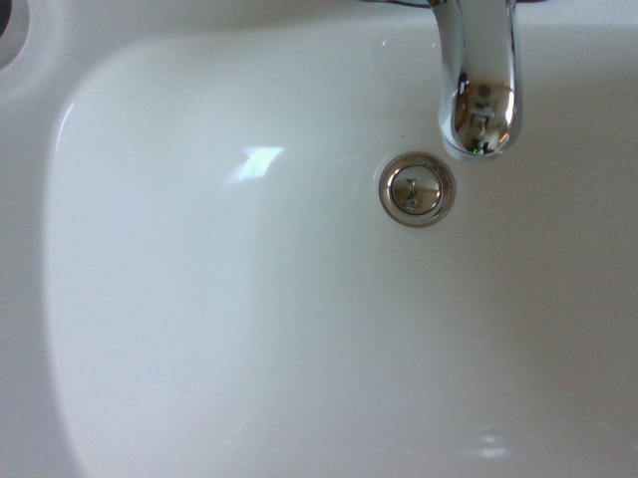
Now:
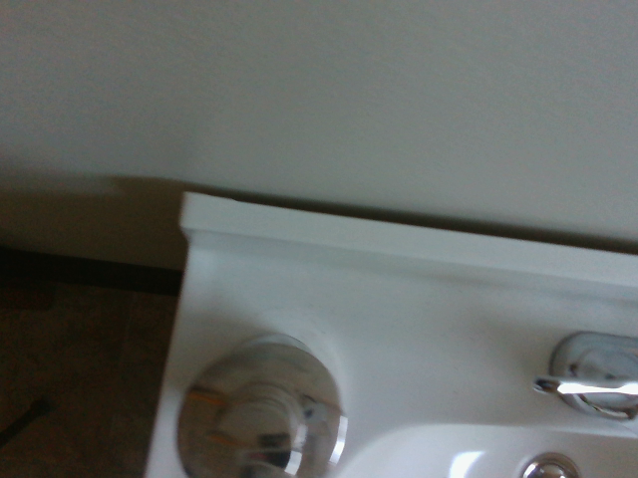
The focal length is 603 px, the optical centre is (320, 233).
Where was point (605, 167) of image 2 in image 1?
out of view
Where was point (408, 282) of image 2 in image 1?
out of view
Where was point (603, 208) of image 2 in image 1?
out of view
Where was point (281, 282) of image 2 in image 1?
out of view
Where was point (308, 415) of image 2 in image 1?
out of view
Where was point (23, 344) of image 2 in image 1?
out of view
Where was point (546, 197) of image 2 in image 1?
out of view
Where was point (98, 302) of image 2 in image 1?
hidden
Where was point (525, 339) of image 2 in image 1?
out of view
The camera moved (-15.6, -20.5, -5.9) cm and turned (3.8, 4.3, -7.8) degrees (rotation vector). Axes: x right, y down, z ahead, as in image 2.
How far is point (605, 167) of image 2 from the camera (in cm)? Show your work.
In image 1: out of view, so can't triangulate
Depth by eye ≈ 23.0 cm
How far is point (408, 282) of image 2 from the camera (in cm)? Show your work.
In image 1: out of view, so can't triangulate
Depth by eye ≈ 36.7 cm
